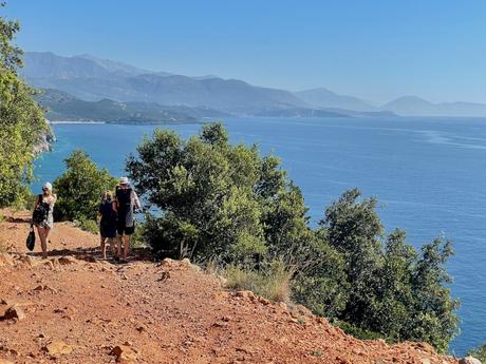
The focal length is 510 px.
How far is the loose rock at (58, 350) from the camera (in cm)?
622.7
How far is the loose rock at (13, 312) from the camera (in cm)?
721.1
